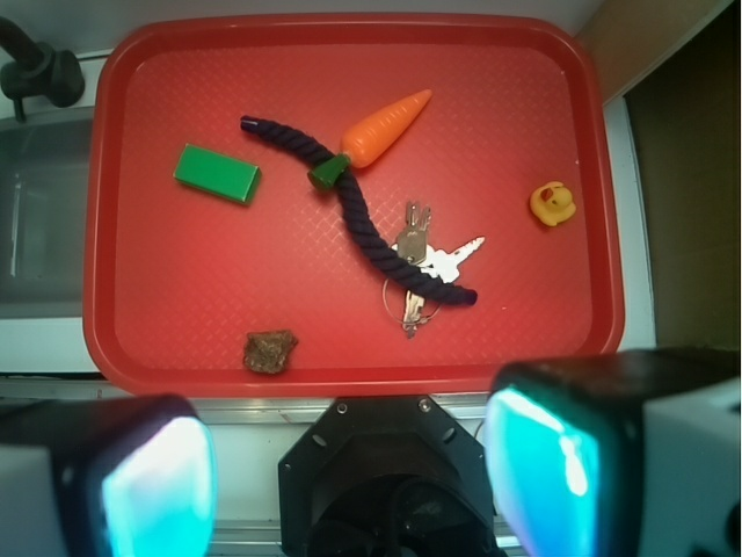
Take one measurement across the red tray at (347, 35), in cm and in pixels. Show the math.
Real size ~ 40.3 cm
Edges: (88, 207), (612, 203)
Size in the image = sqrt((612 - 88)**2 + (207 - 203)**2) = 524 px
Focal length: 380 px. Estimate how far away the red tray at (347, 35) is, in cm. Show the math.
Distance from the camera = focal length * real size / size in the image = 380 * 40.3 / 524 = 29.2 cm
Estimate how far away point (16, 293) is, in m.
0.294
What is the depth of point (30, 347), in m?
0.290
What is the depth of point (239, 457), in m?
0.285
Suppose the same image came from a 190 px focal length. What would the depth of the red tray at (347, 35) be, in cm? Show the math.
Distance from the camera = focal length * real size / size in the image = 190 * 40.3 / 524 = 14.6 cm
